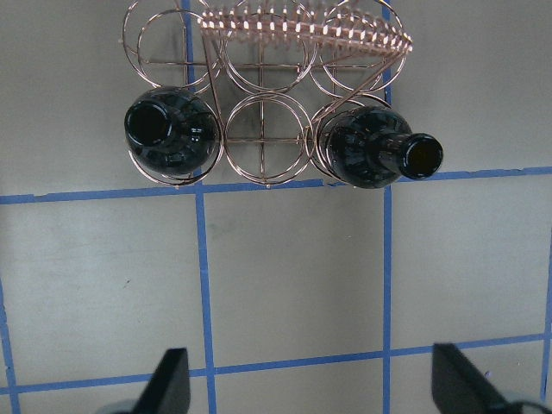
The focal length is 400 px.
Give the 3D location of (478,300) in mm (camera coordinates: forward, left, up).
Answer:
(546, -271, -132)

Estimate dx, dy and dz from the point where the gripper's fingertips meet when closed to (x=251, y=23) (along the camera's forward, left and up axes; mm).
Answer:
(7, 23, 136)

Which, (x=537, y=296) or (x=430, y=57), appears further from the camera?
(x=537, y=296)

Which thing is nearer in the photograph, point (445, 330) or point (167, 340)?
point (167, 340)

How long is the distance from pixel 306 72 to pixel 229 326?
32.7 cm

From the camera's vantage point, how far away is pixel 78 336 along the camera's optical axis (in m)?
0.493

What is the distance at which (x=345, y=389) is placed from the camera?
543 mm

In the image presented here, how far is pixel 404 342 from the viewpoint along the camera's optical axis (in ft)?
1.783

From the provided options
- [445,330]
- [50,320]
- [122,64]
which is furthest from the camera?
[445,330]

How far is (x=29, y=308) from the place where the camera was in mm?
481

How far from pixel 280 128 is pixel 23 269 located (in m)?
0.350

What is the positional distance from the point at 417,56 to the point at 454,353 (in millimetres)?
437

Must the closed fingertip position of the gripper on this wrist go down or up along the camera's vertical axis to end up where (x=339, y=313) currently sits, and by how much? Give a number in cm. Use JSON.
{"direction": "down", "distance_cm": 8.4}

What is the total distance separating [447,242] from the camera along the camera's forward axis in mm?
529

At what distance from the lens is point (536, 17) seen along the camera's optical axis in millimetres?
498

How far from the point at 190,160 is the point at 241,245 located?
0.206 meters

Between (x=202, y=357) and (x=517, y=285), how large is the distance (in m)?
0.438

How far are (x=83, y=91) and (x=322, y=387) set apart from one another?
0.478 meters

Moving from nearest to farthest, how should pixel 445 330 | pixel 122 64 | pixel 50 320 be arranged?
pixel 122 64 < pixel 50 320 < pixel 445 330

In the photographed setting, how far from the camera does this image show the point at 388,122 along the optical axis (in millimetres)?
316

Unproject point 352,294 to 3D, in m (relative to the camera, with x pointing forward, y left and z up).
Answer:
(0.525, -0.094, -0.119)

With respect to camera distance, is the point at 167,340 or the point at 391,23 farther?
the point at 167,340

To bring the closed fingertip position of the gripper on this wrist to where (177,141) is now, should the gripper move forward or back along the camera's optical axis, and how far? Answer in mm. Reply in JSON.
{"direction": "forward", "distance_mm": 121}

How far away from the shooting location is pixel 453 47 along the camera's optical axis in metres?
0.492

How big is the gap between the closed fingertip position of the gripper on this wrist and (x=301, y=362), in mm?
401

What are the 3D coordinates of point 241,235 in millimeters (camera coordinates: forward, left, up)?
(497, 49, -38)

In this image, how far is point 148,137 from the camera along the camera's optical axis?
0.755 ft
